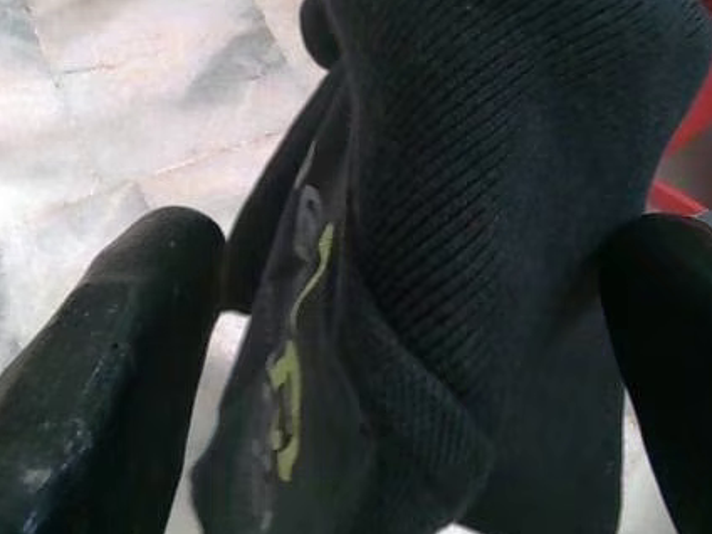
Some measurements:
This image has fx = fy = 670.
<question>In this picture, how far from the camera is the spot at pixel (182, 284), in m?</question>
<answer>0.080 m</answer>
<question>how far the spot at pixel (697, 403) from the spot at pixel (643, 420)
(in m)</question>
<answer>0.013 m</answer>
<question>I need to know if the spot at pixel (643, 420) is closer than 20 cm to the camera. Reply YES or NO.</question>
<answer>YES</answer>
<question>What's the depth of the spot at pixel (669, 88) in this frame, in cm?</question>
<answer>7.8 cm</answer>
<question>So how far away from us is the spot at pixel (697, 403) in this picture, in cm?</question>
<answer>7.3 cm</answer>
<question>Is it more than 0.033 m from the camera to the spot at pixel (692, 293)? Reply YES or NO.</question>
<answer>YES</answer>
